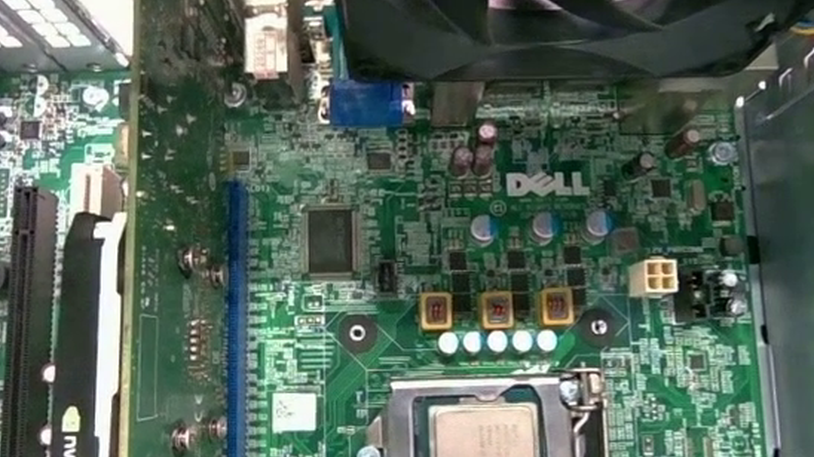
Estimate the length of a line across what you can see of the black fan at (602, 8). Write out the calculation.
Real span ≈ 9.4 cm
Endpoints: (342, 8), (807, 8)
Apparent span = 807 - 342 = 465 px
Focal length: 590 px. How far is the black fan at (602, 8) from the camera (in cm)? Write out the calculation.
Depth = focal length × real span / apparent span = 590 × 9.4 / 465 = 11.9 cm
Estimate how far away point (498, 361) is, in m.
0.181
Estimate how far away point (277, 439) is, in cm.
17.9
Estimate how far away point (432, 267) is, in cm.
18.5
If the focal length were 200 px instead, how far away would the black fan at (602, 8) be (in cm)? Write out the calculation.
Depth = focal length × real span / apparent span = 200 × 9.4 / 465 = 4.0 cm
